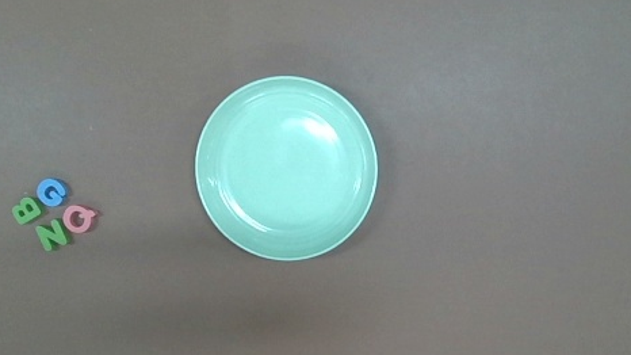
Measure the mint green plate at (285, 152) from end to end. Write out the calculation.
Real size ≈ 19.7 cm
Endpoints: (286, 76), (286, 259)
Size in the image = 259 − 76 = 183 px
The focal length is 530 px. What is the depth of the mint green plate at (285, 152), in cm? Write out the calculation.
Depth = focal length × real size / size in the image = 530 × 19.7 / 183 = 57.1 cm
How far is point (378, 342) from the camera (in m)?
0.627
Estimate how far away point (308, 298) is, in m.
0.620
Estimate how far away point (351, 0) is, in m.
0.559
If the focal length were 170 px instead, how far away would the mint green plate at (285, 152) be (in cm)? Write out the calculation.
Depth = focal length × real size / size in the image = 170 × 19.7 / 183 = 18.3 cm
